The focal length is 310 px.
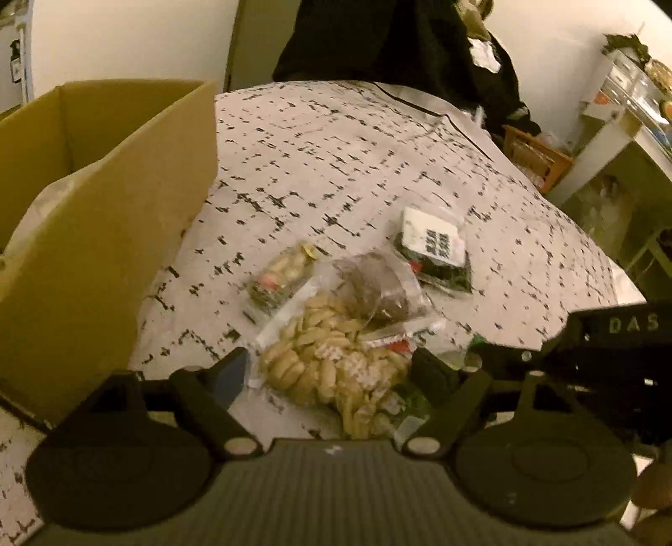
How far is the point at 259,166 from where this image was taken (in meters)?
0.267

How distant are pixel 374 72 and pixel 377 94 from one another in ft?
0.159

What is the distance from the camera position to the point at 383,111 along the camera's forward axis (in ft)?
1.375

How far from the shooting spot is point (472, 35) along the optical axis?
0.441m

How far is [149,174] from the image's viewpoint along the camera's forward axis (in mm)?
119

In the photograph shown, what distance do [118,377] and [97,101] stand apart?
0.212m

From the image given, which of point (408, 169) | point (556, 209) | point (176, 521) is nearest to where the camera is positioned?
point (176, 521)

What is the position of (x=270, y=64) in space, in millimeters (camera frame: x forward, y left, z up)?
(1077, 262, 910)

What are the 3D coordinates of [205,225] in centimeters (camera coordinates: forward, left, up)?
(20.9, 9.1, 3.9)

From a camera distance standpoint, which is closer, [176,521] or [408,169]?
[176,521]

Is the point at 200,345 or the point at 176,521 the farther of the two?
the point at 200,345

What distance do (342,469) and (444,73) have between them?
0.620m

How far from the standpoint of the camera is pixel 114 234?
0.103 meters

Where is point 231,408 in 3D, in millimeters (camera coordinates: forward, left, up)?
(133, 47, -60)

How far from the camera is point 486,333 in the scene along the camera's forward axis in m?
0.197

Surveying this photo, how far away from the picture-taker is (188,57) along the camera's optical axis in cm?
98.5

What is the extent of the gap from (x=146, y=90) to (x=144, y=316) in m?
0.152

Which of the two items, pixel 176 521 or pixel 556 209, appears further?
pixel 556 209

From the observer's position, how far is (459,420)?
0.221 feet

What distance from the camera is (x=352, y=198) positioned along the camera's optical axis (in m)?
0.266

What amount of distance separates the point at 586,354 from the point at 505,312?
0.469ft

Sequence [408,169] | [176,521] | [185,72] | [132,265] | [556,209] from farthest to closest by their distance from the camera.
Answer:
[185,72] → [556,209] → [408,169] → [132,265] → [176,521]

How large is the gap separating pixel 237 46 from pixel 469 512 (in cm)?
161.5
